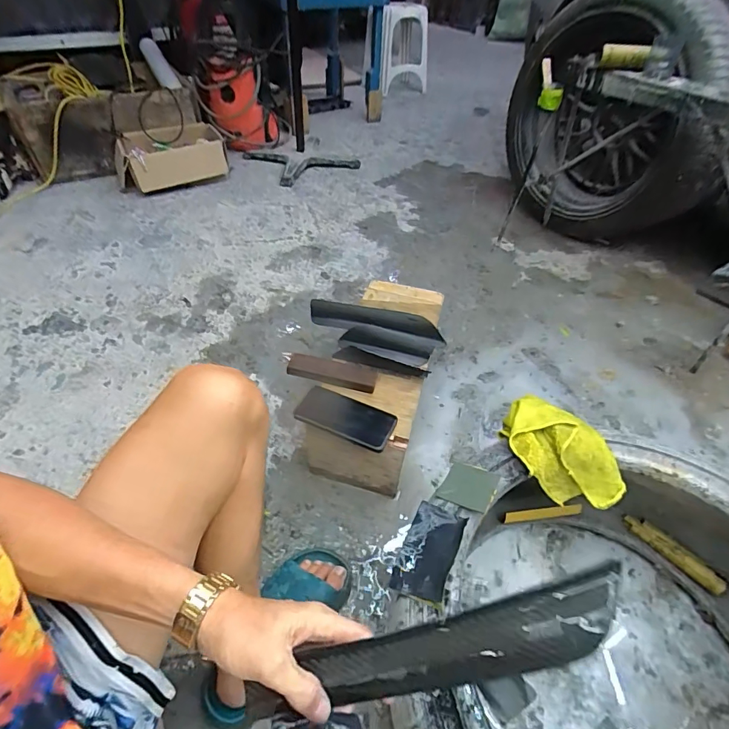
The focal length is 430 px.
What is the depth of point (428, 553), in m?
0.547
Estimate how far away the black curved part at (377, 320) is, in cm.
90.1
